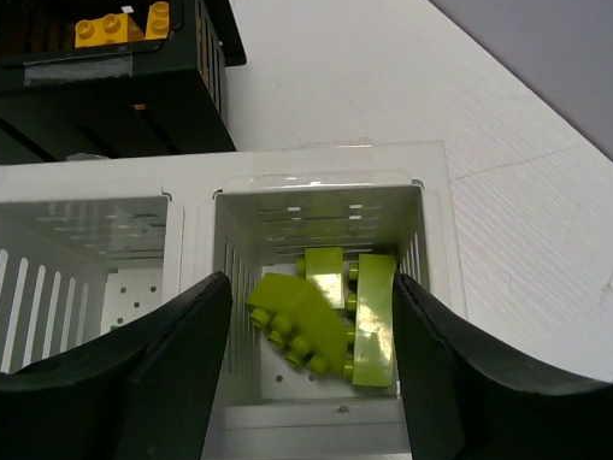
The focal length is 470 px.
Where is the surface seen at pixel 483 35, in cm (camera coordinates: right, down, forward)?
(12.7, -14.0, 33.1)

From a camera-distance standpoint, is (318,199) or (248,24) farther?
(248,24)

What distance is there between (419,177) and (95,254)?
0.172m

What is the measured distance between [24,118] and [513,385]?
224 mm

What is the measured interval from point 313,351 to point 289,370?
0.037 m

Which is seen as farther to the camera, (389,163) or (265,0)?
(265,0)

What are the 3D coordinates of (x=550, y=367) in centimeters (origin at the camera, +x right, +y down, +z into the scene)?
(4.2, 2.4, 7.8)

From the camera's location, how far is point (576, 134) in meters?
0.309

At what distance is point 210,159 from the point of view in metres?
0.179

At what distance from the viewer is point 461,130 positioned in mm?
317

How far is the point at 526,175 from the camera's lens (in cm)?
30.3

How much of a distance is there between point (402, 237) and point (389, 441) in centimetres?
9.1

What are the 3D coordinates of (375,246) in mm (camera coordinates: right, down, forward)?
(35, 8, 237)

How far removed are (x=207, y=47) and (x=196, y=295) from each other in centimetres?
15.5

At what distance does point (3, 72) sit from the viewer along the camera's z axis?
0.198 metres

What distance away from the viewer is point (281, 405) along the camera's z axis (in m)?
0.151

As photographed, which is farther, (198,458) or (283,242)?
(283,242)

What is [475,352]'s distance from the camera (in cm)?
8.5

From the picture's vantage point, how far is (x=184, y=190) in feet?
0.573

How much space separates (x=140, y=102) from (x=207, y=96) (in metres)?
0.029

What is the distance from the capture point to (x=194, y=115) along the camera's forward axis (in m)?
0.222

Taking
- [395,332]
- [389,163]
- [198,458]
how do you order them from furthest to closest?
[389,163] > [395,332] > [198,458]

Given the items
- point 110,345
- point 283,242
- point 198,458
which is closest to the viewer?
point 110,345
